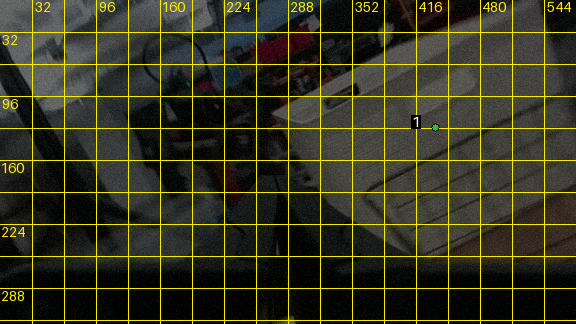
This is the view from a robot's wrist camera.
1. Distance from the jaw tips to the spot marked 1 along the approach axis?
Along the tool axis, the spot marked 1 sits beyond the tool tip by 0.267 metres.
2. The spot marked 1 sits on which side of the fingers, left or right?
Aligning the TCP with the spot marked 1 requires a shift to the right.
